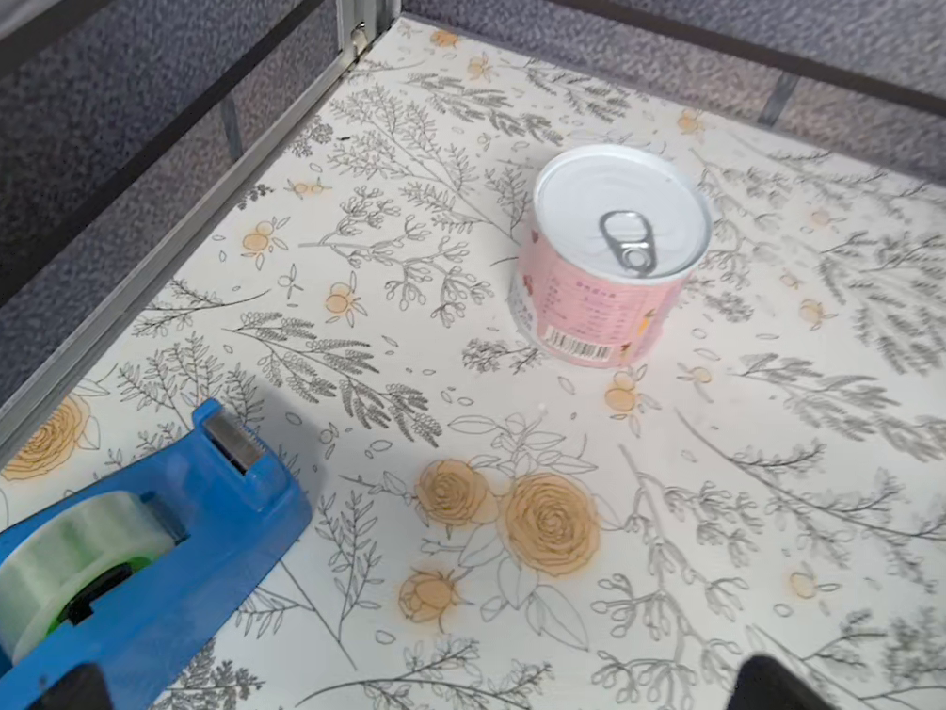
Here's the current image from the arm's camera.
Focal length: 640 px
Question: Rotate this image 180 degrees: would the blue tape dispenser at pixel (107,588) then appear higher than the pink-and-white can at pixel (616,257)?
A: yes
B: no
Answer: A: yes

Question: As a shutter curtain closes across the frame starting from the right, which is hidden last, the blue tape dispenser at pixel (107,588) or the pink-and-white can at pixel (616,257)?
A: the pink-and-white can
B: the blue tape dispenser
Answer: B: the blue tape dispenser

Question: If the photo is rotated 180 degrees, on which side of the blue tape dispenser at pixel (107,588) does the pink-and-white can at pixel (616,257) appear, right or left?
A: left
B: right
Answer: A: left

